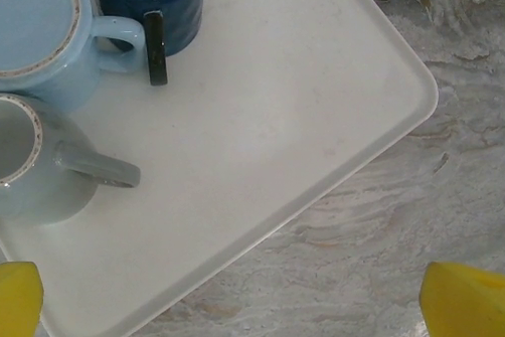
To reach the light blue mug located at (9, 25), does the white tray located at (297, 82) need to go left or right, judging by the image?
left
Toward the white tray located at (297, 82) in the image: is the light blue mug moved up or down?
down
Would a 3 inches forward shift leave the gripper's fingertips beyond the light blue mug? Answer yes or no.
no
